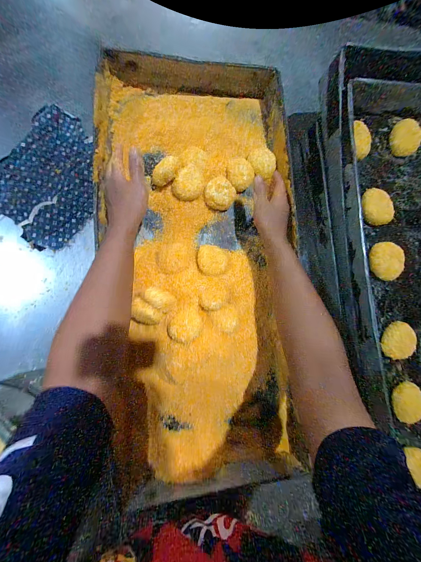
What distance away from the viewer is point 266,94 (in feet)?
1.561

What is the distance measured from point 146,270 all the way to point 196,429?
348 millimetres

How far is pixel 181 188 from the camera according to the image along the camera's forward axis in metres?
0.402

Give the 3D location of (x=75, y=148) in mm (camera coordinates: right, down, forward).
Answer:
(-277, -271, 417)

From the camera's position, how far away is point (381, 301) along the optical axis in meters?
0.411

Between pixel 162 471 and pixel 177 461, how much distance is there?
3.1 cm

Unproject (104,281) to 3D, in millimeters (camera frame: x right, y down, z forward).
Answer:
(-162, 1, 310)

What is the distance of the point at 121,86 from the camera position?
1.409 ft

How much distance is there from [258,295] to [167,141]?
0.397 metres

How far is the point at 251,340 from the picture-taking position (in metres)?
0.430

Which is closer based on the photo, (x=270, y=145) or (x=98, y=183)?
(x=98, y=183)

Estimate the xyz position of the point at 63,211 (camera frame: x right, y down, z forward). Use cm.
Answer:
(-29.6, -13.9, 40.8)

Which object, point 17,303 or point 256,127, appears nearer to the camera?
point 17,303

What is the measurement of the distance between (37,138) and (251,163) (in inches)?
17.41

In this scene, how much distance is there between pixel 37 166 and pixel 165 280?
342 mm

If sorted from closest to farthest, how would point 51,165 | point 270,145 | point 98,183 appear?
point 98,183 → point 51,165 → point 270,145

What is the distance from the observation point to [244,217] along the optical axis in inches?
18.28

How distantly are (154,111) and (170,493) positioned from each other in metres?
0.768

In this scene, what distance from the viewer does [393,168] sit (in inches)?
17.64

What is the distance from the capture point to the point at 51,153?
1.341 ft

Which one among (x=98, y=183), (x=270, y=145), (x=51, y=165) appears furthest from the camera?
(x=270, y=145)

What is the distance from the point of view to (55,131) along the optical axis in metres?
0.411
